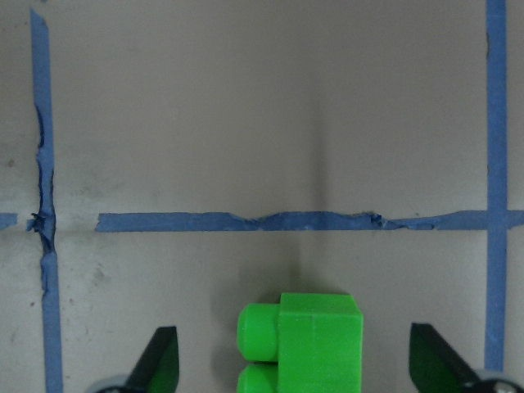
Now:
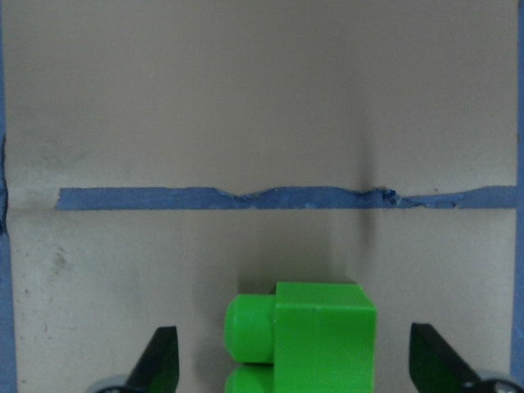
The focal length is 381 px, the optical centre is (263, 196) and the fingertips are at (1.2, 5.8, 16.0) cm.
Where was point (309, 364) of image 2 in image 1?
[307, 364]
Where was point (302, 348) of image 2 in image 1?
[301, 349]
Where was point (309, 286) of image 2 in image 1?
[308, 296]
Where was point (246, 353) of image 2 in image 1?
[254, 353]
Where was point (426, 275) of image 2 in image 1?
[409, 287]
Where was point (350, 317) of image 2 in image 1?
[342, 324]
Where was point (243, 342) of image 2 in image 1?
[252, 344]
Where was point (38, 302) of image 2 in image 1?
[81, 309]
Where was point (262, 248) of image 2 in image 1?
[268, 264]
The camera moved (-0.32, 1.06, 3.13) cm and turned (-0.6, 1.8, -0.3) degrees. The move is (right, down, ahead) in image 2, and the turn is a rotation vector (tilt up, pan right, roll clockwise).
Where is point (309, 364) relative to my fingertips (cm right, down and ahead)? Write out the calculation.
Match in image 1: (307, 364)
Lens distortion: small
With the camera's turn undone = (307, 364) rotated by (0.6, -1.8, 0.3) degrees = (294, 359)
Parallax in x = 294 - 309 = -15 px
Pixels from centre = 294 - 263 = 31 px
Depth = (focal length * move right - pixels from centre * move ahead) / parallax = (381 * (-0.32) - 31 * 3.13) / (-15) = (-121.92 - 97.03) / (-15) = -218.95 / (-15) = 14.6 cm
Right of the camera = (x - centre x) * depth / focal length = (309 - 263) * 14.6 / 381 = 1.8 cm
Down from the camera = (y - centre y) * depth / focal length = (364 - 196) * 14.6 / 381 = 6.4 cm
Offset = (right, down, depth) - fingertips = (1.8, 6.4, 14.6) - (1.2, 5.8, 16.0) = (0.6, 0.6, -1.4) cm
Between the fingers? yes
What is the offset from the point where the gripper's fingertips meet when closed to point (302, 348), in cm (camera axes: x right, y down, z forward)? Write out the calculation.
Match in image 1: (301, 349)
Lens distortion: small
With the camera's turn undone = (301, 349) rotated by (0.6, -1.8, 0.3) degrees = (288, 344)
Parallax in x = 288 - 302 = -14 px
Pixels from centre = 288 - 263 = 25 px
Depth = (focal length * move right - pixels from centre * move ahead) / parallax = (381 * (-0.32) - 25 * 3.13) / (-14) = (-121.92 - 78.25) / (-14) = -200.17 / (-14) = 14.3 cm
Right of the camera = (x - centre x) * depth / focal length = (302 - 263) * 14.3 / 381 = 1.5 cm
Down from the camera = (y - centre y) * depth / focal length = (348 - 196) * 14.3 / 381 = 5.7 cm
Offset = (right, down, depth) - fingertips = (1.5, 5.7, 14.3) - (1.2, 5.8, 16.0) = (0.3, -0.1, -1.7) cm
Between the fingers? yes
